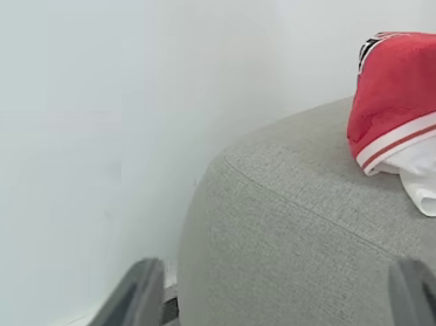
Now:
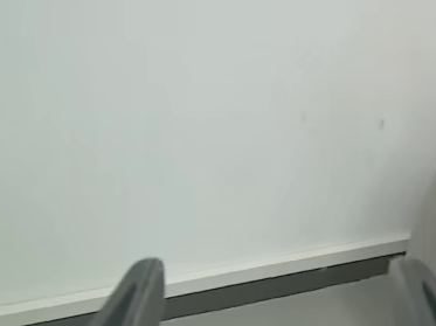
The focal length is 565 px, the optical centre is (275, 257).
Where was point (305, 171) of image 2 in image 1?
[39, 237]
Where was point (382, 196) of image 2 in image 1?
[141, 243]
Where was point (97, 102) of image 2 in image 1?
out of view
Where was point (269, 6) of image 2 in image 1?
out of view
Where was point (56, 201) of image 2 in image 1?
out of view
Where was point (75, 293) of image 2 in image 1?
out of view
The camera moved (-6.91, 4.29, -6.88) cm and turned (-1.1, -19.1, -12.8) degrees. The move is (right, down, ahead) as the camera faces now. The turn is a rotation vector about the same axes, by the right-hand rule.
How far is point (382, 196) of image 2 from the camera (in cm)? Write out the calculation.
Match in image 1: (141, 243)
Lens distortion: small
With the camera's turn undone = (141, 243) rotated by (1.1, 19.1, 12.8) degrees = (338, 225)
Disparity in x = 338 − 382 = -44 px
Pixels from centre = 338 − 275 = 63 px
Depth = (focal length × move right − pixels from centre × move ahead) / disparity = (565 × (-6.91) − 63 × (-6.88)) / (-44) = (-3904.15 − (-433.44)) / (-44) = -3470.71 / (-44) = 78.9 cm
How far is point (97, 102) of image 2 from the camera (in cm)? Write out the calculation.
Match in image 1: out of view, so can't triangulate
Depth ≈ 55.2 cm
